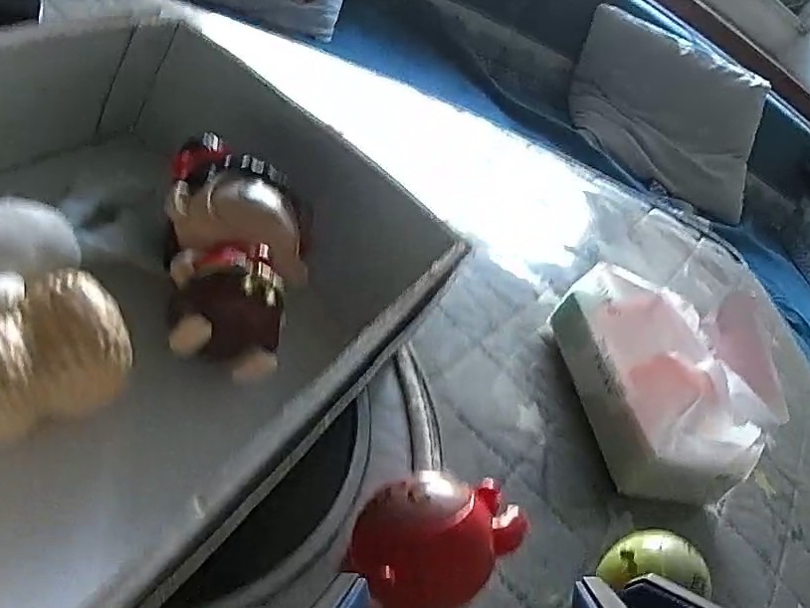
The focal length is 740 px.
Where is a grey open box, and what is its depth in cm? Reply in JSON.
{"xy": [310, 401], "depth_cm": 20.1}
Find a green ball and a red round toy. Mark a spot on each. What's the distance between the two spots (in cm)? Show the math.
Green ball: pixel (654, 560), depth ≈ 28.2 cm
Red round toy: pixel (430, 540), depth ≈ 22.7 cm
Difference in the image plane ≈ 8.7 cm
Depth difference = 28.2 - 22.7 = 5.5 cm
Total distance = √(difference in the image plane² + depth difference²) = √(8.7² + 5.5²) = 10.3 cm
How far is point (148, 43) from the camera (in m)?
0.290
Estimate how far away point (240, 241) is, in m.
0.260
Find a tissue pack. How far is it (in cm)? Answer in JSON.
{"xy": [659, 381], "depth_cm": 35.8}
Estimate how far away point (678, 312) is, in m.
0.376
